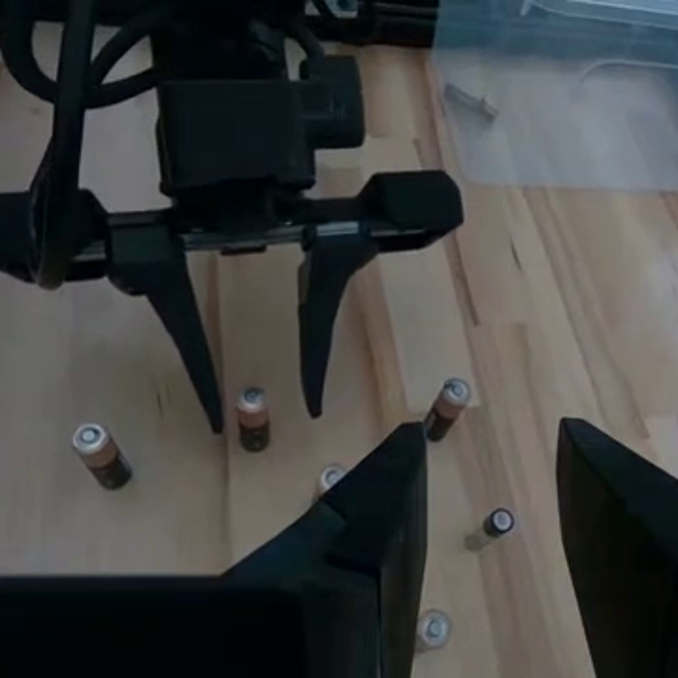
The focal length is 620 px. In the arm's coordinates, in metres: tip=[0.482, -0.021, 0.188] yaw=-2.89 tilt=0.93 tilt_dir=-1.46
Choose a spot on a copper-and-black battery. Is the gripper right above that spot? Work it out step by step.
Copper-and-black battery: at (251, 405)
Spot straight below the gripper: (364, 610)
Gap right in the picture ≈ -0.056 m
Gap up in the picture ≈ 0.071 m
Picture right, in the arm's axes = (cos(yaw), sin(yaw)) = (cos(-2.89), sin(-2.89)) = (-0.969, -0.249)
Picture up, in the arm's axes = (-sin(yaw), cos(yaw)) = (0.249, -0.969)
Move = gap right × picture right + gap up × picture up = -0.056 × (-0.969, -0.249) + 0.071 × (0.249, -0.969) = (0.072, -0.055) m
Target = tip + move = (0.482, -0.021) + (0.072, -0.055) = (0.554, -0.076) m
Distance to move = √(0.072² + (-0.055)²) = 0.091 m
Lined up (within 0.02 m)? 0.091 ≥ 0.02, so no
